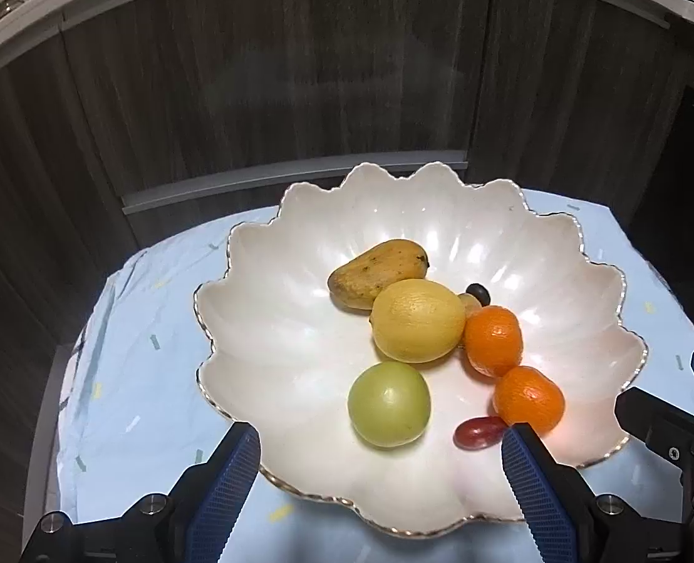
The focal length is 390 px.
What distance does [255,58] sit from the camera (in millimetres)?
443

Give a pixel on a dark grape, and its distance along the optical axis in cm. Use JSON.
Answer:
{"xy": [478, 294], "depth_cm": 27.2}

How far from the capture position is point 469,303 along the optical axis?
0.260 meters

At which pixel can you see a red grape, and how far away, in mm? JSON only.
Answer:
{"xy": [480, 431], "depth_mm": 204}

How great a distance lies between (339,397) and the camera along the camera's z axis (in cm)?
24.2

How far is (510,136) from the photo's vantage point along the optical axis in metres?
0.563

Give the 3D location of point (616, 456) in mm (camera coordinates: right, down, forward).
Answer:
(183, 115, 195)

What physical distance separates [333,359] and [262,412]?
0.241ft

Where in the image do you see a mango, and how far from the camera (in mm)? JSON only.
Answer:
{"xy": [376, 274], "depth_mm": 268}

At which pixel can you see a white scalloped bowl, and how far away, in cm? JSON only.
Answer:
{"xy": [285, 352], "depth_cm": 25.9}

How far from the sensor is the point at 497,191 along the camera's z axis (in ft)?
0.988

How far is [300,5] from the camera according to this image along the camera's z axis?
0.397m

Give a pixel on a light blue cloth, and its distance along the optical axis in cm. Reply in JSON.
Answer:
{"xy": [135, 390], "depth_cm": 25.0}

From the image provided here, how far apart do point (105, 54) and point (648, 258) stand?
101.3 cm

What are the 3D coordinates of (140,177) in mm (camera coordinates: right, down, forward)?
(-330, -172, 538)

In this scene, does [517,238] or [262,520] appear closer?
[262,520]

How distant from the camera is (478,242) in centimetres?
31.0

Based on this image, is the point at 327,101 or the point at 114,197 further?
the point at 114,197

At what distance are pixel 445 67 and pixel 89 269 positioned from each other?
71.7 centimetres

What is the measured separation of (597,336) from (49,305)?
0.962 meters

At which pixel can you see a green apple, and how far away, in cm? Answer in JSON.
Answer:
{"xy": [389, 405], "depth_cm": 19.4}

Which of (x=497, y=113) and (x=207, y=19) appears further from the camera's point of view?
(x=497, y=113)

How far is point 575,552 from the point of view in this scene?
5.3 centimetres
